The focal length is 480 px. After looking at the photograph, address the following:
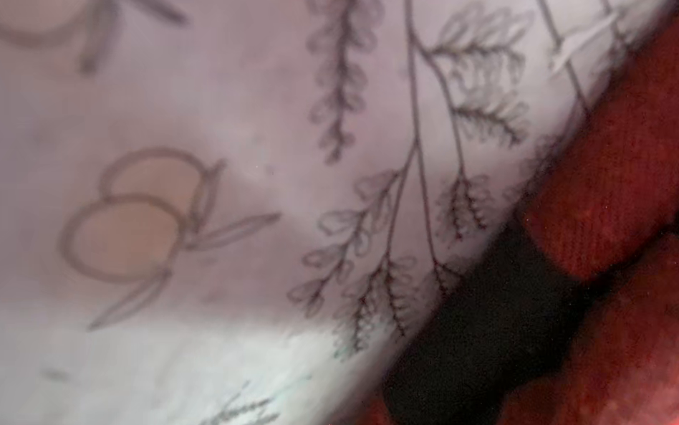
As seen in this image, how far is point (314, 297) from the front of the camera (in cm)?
6.5

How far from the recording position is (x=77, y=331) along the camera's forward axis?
1.94 inches

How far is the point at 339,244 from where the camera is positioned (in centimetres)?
6.1

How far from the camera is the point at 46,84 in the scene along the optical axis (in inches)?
1.39

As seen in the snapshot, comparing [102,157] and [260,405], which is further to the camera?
[260,405]

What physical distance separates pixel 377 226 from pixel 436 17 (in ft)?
0.086

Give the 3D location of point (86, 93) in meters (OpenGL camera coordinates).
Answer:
(-0.017, 0.008, -0.037)

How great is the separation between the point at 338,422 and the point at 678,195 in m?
0.072

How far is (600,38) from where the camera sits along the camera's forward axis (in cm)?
5.9

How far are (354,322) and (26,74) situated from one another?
0.052 metres

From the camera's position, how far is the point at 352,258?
64 millimetres

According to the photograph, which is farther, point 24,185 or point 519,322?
point 519,322

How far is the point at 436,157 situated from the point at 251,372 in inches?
1.47

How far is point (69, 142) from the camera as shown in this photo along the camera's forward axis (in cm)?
3.8

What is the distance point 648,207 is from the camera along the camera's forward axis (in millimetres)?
62

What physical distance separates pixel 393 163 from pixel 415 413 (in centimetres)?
4.9

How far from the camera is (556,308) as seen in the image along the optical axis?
0.232 ft

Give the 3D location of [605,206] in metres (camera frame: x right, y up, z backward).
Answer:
(0.039, 0.001, -0.064)

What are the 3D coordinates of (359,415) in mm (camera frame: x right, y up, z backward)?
(5, -39, -100)
